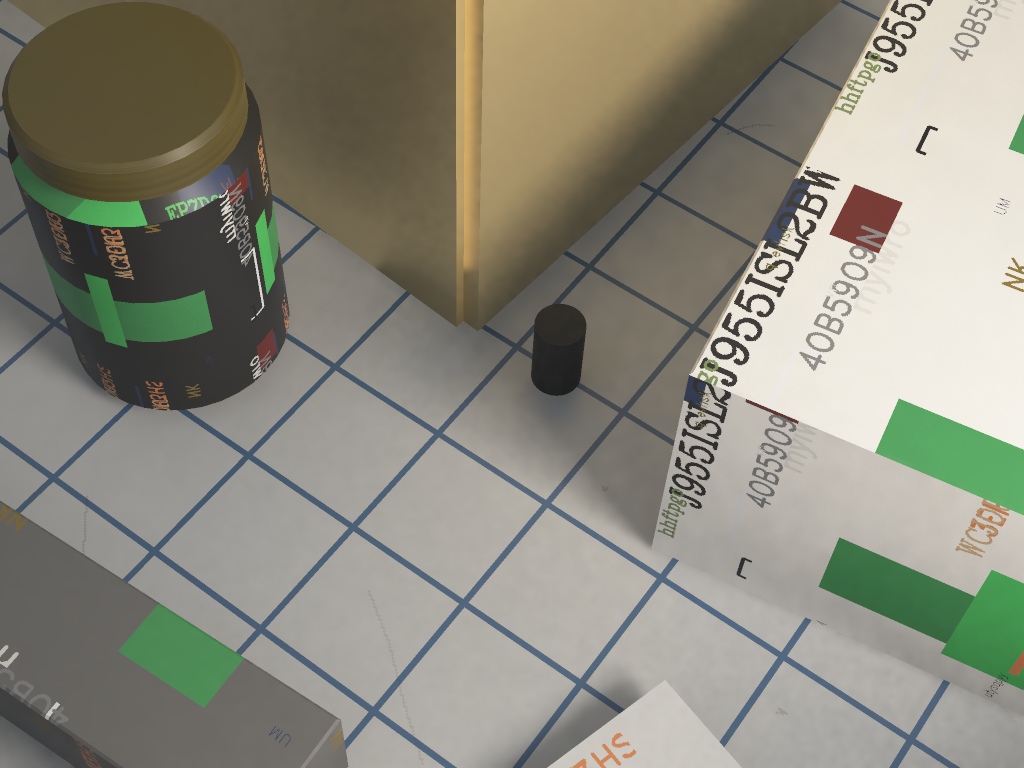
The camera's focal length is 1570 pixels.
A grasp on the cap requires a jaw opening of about 1.6 centimetres.
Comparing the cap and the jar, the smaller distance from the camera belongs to the jar.
